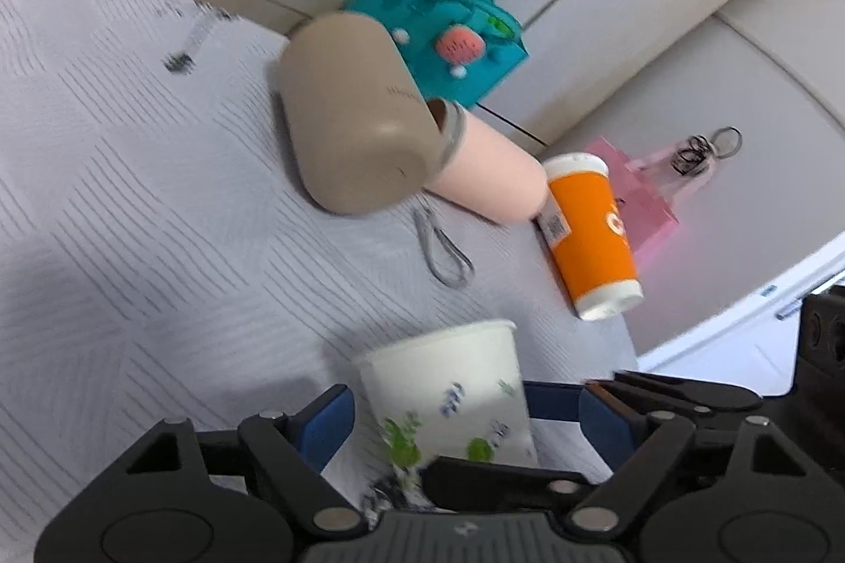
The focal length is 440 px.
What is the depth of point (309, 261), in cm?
20.0
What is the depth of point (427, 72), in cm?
67.1
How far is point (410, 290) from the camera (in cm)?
24.0
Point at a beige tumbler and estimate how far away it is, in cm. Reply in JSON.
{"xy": [367, 141], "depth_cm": 18.4}
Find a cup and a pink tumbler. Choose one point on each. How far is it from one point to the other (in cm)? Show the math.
Cup: at (580, 221), depth: about 35.8 cm
Pink tumbler: at (488, 176), depth: about 28.8 cm
Offset in the image plane: about 8.4 cm
Depth offset = 35.8 - 28.8 = 7.0 cm
Straight-line distance = sqrt(offset in the image plane^2 + depth offset^2) = sqrt(8.4^2 + 7.0^2) = 10.9 cm
